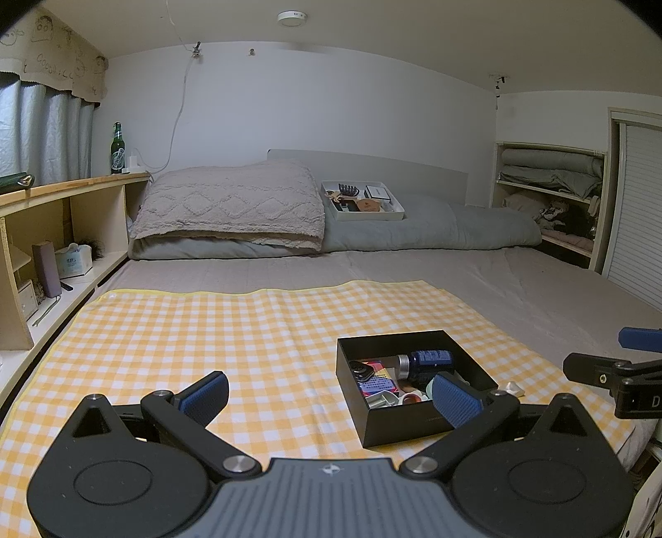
the yellow checked cloth seen at (206, 339) depth estimate (millimeters) = 577
depth at point (524, 88) (millimeters) = 1165
the dark blue bottle seen at (426, 362) z distance from camera (millimeters) = 455
d(the yellow checked cloth seen at (206, 339), the black open box seen at (418, 421)) (millimeters) = 424
